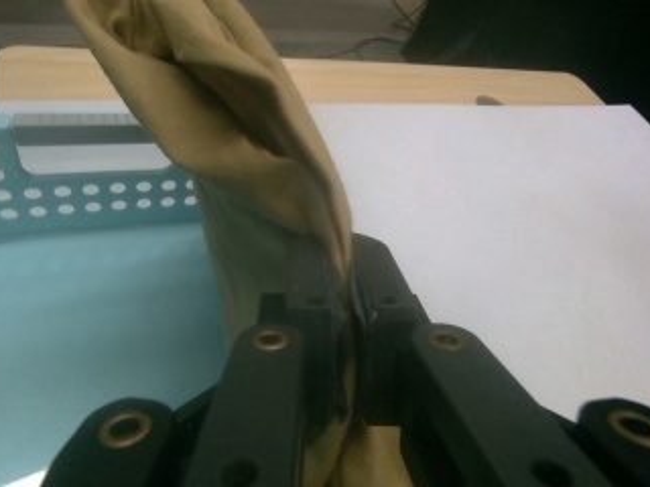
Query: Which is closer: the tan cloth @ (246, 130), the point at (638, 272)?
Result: The tan cloth @ (246, 130).
